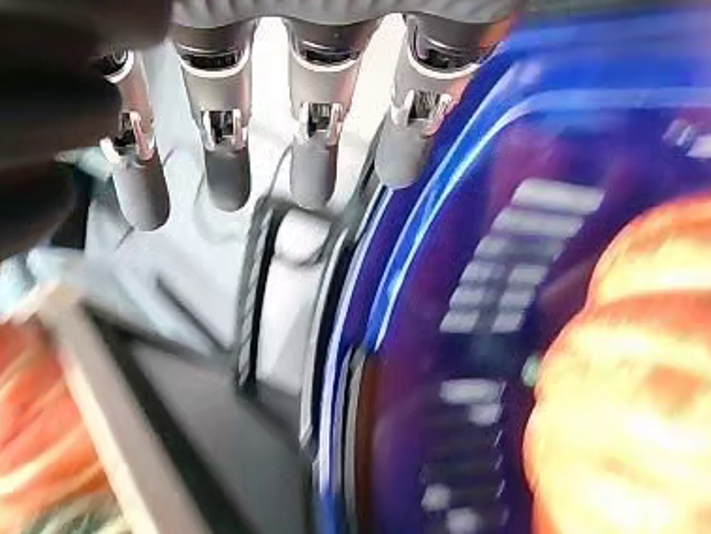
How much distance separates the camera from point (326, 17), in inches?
3.6 in
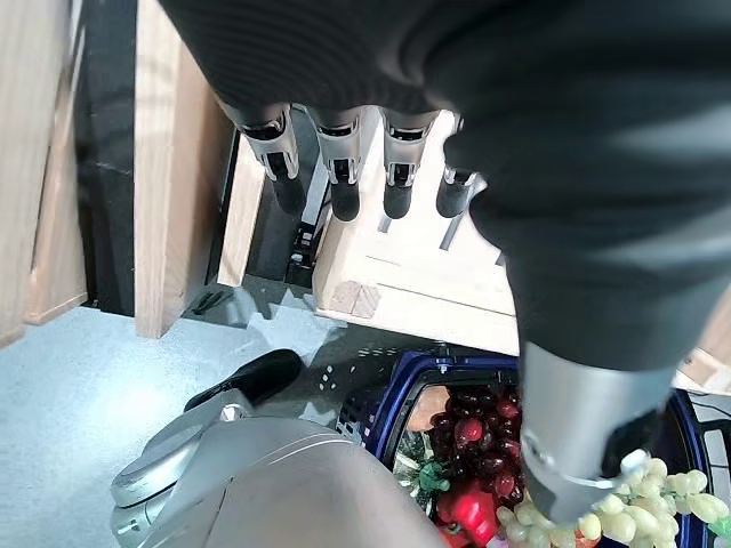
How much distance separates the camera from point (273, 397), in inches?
26.8 in
